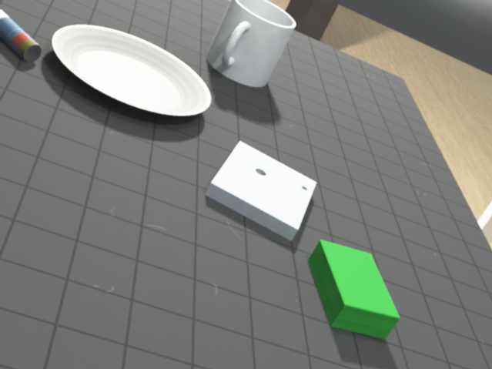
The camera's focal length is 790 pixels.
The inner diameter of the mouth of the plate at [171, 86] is 175mm.
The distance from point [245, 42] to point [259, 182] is 279mm.
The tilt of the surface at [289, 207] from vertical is 90°.
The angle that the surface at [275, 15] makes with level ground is 90°.
